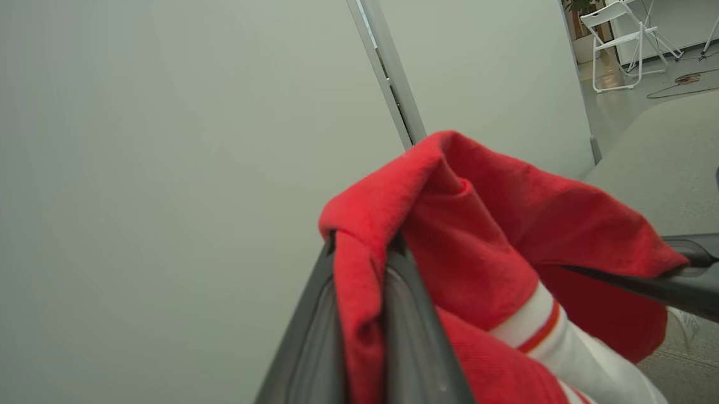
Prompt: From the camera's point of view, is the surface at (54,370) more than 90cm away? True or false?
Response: false

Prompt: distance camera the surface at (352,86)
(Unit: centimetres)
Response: The surface at (352,86) sits about 65.7cm away.

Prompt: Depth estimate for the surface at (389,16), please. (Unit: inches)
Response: About 27.8in from the camera.

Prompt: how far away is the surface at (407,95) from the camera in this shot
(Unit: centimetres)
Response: Its depth is about 75.0cm.

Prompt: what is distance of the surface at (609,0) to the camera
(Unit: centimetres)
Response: I'd estimate 297.6cm.

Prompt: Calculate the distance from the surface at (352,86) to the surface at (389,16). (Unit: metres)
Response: Around 0.212m.

